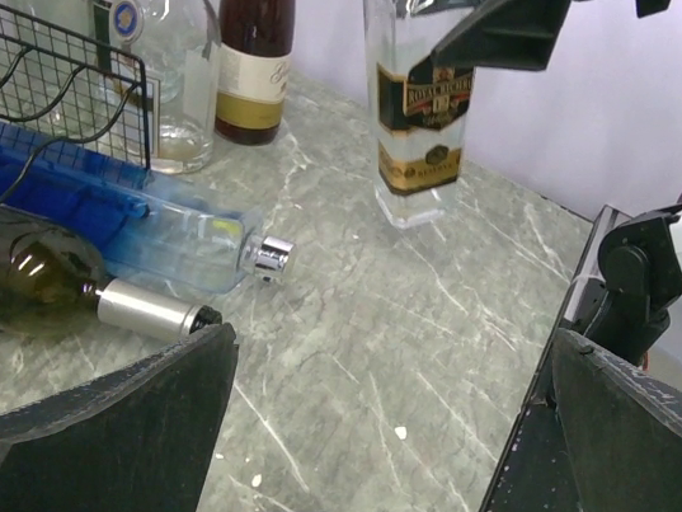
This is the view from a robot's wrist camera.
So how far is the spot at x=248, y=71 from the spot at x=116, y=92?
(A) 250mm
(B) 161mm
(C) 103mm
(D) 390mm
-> (B) 161mm
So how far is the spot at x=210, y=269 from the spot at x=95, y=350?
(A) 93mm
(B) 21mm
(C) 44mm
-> (A) 93mm
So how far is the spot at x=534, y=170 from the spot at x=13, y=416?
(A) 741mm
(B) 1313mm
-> (A) 741mm
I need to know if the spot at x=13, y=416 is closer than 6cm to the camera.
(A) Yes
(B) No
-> (B) No
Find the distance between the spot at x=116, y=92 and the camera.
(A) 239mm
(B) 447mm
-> (B) 447mm
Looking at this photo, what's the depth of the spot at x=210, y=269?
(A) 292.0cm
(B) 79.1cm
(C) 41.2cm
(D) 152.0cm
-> (C) 41.2cm
